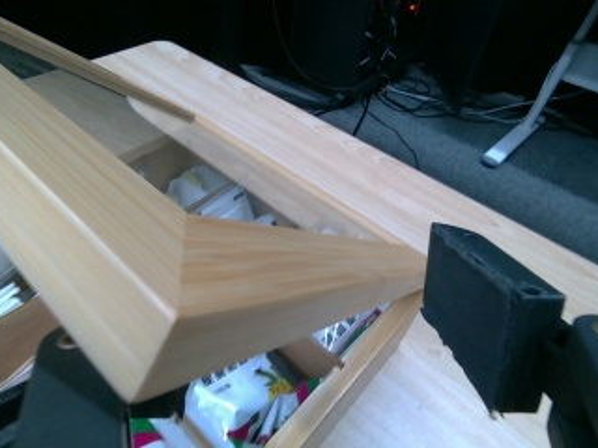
Query: In the actual world, point (550, 47) is how far from point (19, 208) (meters)?
Result: 2.135
Query: Which is at less depth: point (25, 245) or point (550, 47)?
Result: point (25, 245)
Query: Point (66, 294) is how far from point (357, 34) (meters)?
Result: 1.633
Query: Camera-to-point (66, 294) range (meters)?
Result: 0.058
Query: whether point (395, 185) is farther from the viewer than point (357, 34)
(yes/no)
Result: no
Query: Could you figure out which of point (19, 208) and point (595, 228) is farther away?
Result: point (595, 228)
